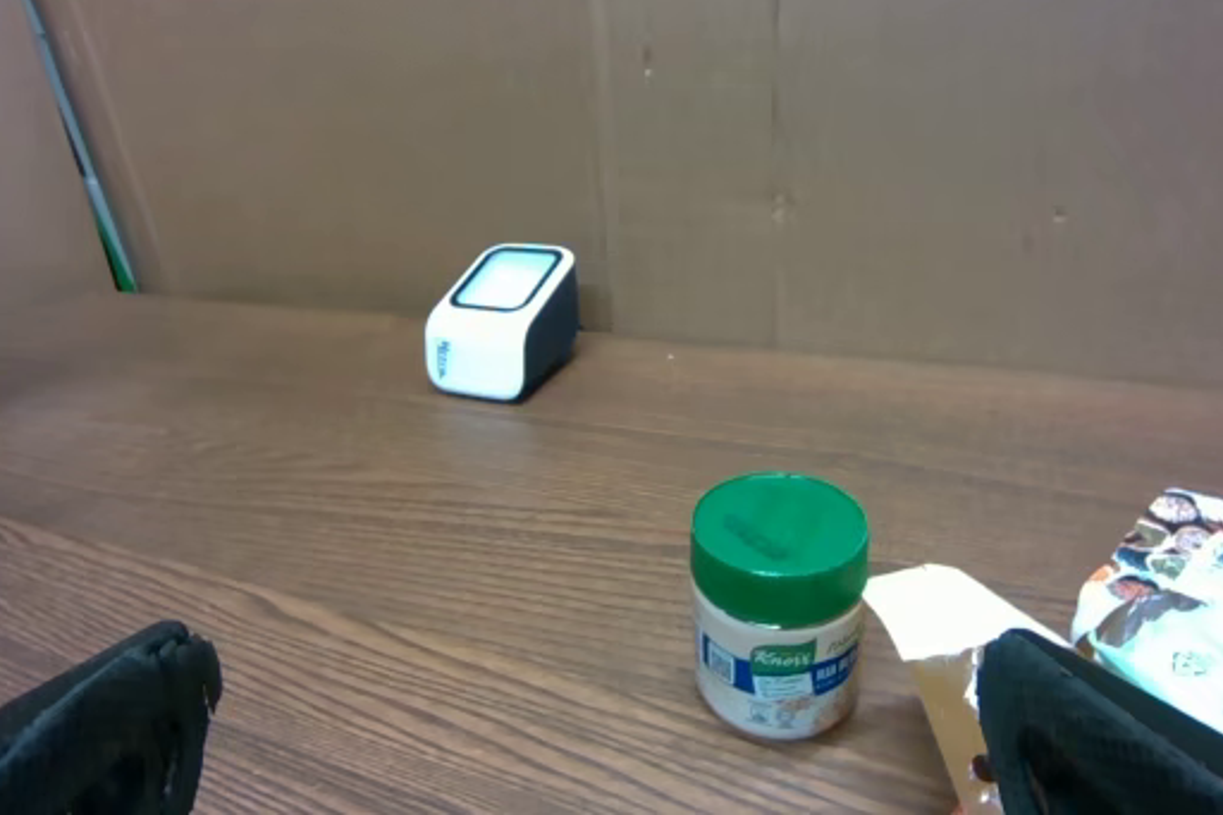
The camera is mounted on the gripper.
[request] From the camera, how far is the green lid seen at (779,527)?
[reply] 0.286 m
[request] Could you tell me whether the green lid seen at (779,527) would fit into a gap 0.1 m wide? Write 1 for yes and 0 for no.
[reply] 1
